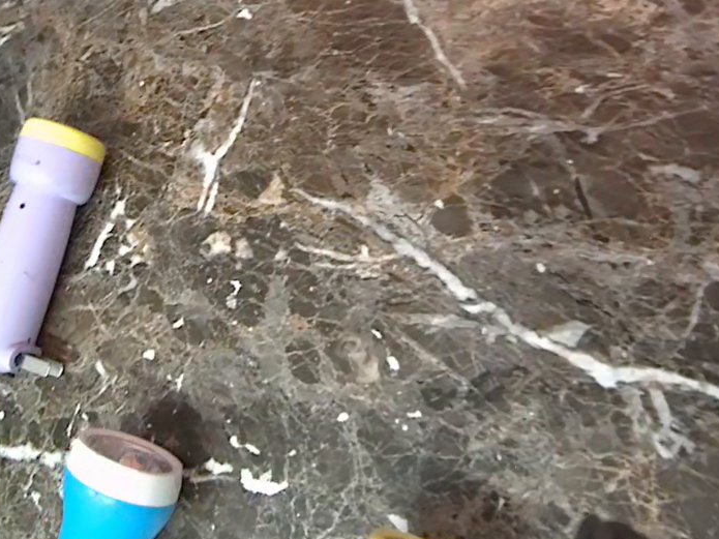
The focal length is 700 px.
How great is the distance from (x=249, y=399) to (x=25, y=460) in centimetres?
12.8

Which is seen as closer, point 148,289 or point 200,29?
point 148,289

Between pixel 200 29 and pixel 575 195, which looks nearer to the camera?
pixel 575 195

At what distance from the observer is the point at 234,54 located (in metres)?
0.356

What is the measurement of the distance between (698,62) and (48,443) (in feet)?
1.073

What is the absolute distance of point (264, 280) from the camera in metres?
0.321

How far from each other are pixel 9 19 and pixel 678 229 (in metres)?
0.405

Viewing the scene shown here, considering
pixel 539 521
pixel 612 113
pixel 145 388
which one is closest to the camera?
pixel 539 521

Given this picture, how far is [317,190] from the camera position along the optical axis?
1.059ft

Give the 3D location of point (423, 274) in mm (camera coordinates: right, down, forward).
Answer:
(24, 0, 300)

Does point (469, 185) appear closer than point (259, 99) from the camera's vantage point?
Yes

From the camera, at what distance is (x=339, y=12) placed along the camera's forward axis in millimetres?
341

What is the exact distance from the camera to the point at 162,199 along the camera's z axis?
0.350m

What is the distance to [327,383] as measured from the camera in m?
0.303

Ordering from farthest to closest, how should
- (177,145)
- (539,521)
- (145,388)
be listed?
(177,145)
(145,388)
(539,521)

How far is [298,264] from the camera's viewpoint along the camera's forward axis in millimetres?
318

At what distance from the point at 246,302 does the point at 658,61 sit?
19.4 cm

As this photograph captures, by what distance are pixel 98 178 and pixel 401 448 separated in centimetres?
20.8

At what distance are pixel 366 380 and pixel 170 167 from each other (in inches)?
5.75

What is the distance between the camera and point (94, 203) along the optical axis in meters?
0.364

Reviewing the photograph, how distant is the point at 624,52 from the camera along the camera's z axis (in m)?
0.297

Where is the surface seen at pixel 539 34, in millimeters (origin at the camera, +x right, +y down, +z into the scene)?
(75, -96, 309)

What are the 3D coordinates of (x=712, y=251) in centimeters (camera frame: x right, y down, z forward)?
(11.9, -0.9, 27.3)
